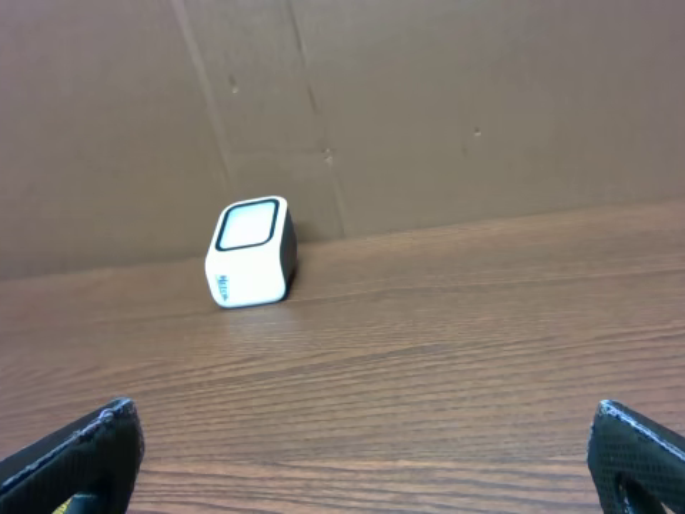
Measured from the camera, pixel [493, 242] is 550 millimeters away.
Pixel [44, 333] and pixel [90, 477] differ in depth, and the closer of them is pixel [90, 477].
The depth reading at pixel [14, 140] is 711 millimeters.
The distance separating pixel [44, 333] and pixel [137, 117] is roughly 308 millimeters.
